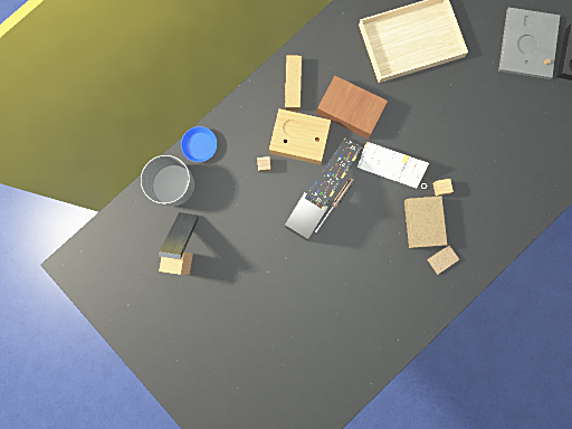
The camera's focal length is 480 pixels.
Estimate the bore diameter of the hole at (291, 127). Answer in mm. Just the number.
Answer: 37
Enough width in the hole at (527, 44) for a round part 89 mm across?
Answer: no
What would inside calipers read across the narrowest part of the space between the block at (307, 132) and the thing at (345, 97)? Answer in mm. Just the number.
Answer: 10
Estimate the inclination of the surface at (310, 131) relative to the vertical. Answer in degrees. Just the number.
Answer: 89
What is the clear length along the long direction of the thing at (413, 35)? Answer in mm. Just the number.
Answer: 204
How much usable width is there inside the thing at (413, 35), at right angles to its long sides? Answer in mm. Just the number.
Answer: 144
